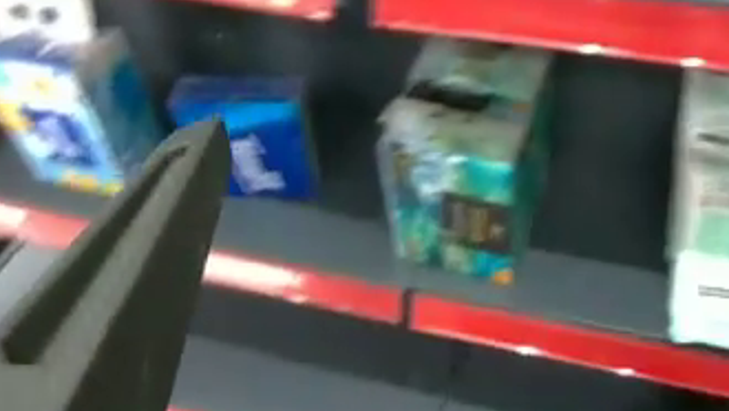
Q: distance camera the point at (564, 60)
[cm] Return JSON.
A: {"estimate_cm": 85.7}
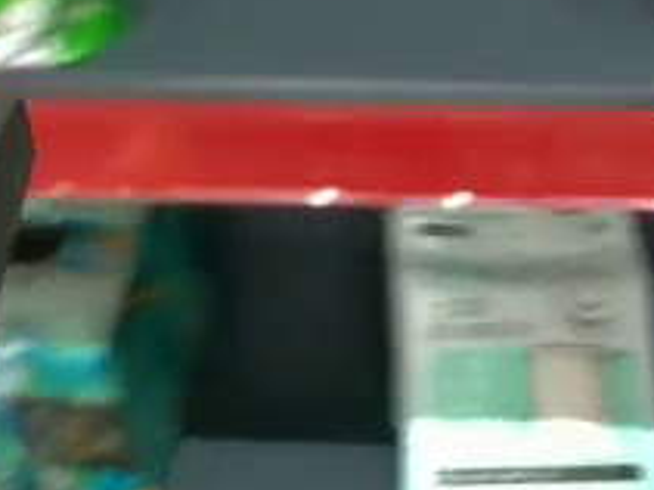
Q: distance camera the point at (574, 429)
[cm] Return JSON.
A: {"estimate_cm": 67.8}
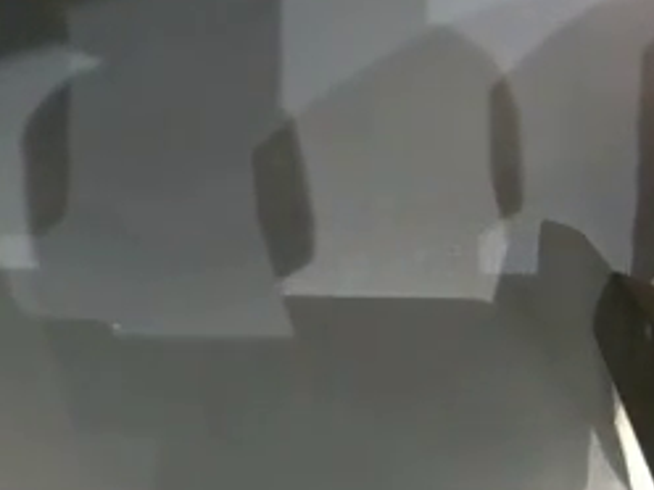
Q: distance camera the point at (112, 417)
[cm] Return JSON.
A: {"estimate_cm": 14.7}
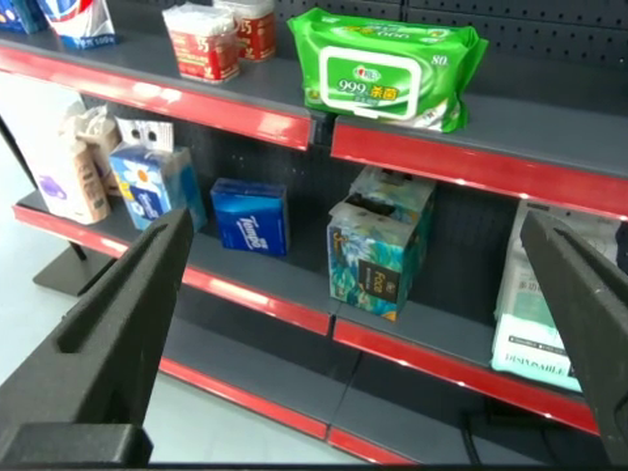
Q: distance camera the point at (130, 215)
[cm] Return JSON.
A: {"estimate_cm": 97.6}
